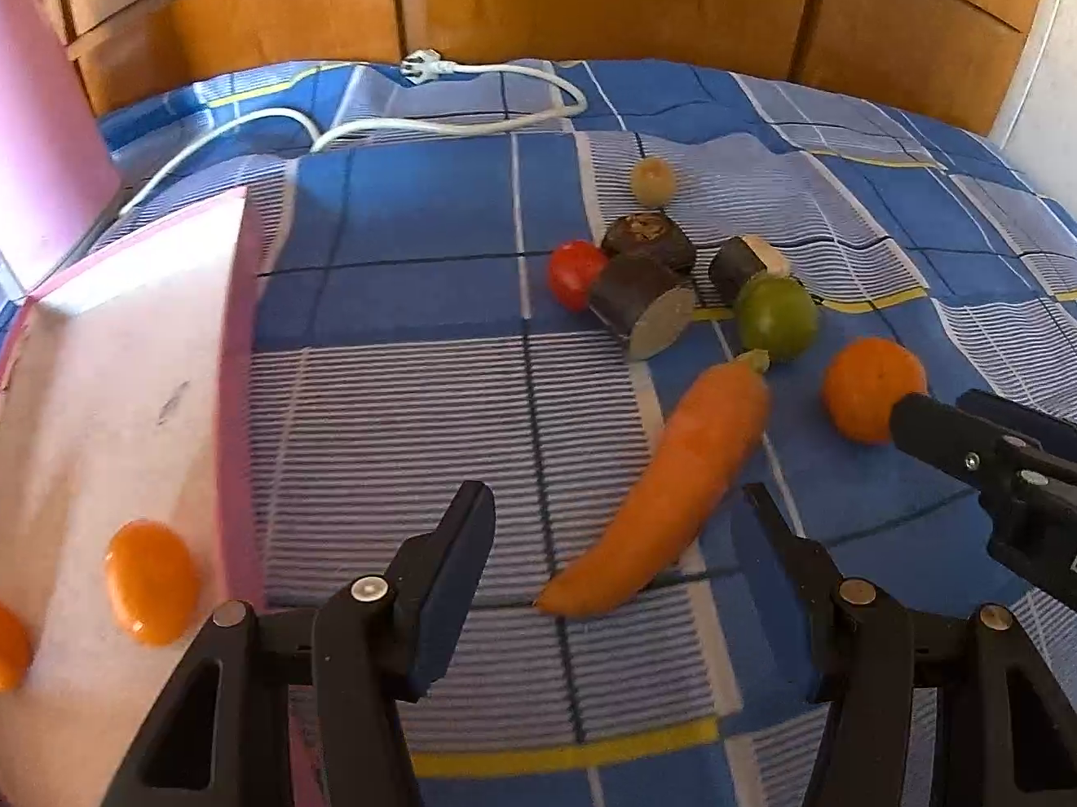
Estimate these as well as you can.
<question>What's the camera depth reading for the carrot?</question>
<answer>~137 mm</answer>
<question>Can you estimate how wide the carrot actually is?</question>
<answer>~24 mm</answer>
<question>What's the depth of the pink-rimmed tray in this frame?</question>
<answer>~134 mm</answer>
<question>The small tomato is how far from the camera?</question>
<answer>~195 mm</answer>
